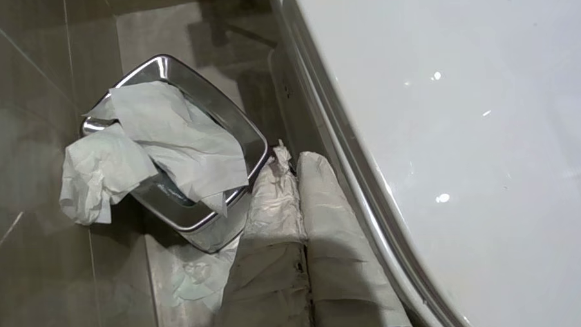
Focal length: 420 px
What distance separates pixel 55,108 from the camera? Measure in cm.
Approximately 49.2 centimetres.
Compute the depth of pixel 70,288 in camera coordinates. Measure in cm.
Approximately 42.7 centimetres.
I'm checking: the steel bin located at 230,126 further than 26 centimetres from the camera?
Yes.
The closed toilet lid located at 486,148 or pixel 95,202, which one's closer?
The closed toilet lid located at 486,148.
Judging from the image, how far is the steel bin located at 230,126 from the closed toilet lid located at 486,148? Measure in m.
Approximately 0.310 metres.
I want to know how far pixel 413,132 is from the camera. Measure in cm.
Approximately 39.2 centimetres.
